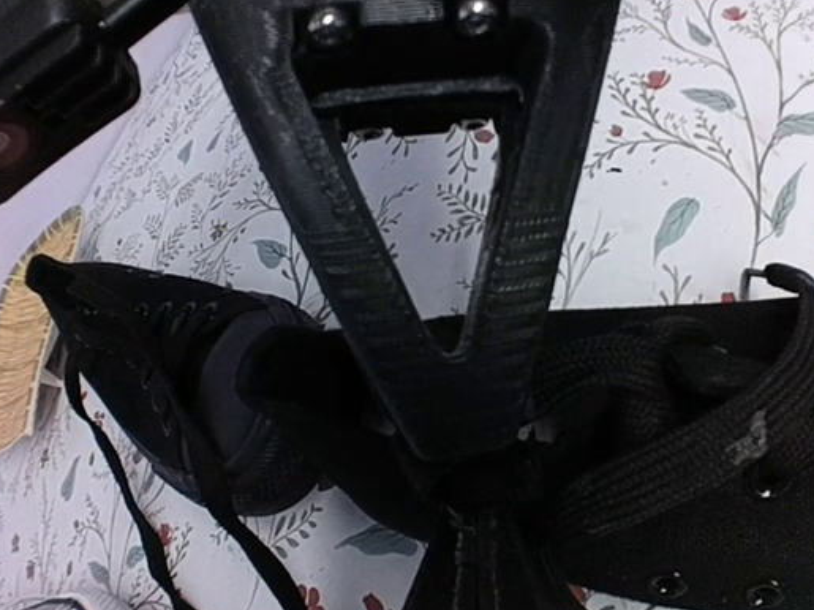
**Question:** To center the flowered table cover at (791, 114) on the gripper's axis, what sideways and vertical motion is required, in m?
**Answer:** right 0.118 m, then up 0.059 m

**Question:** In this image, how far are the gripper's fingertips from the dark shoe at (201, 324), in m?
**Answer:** ~0.139 m

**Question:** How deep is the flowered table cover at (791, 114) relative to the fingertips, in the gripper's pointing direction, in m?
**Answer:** ~0.118 m

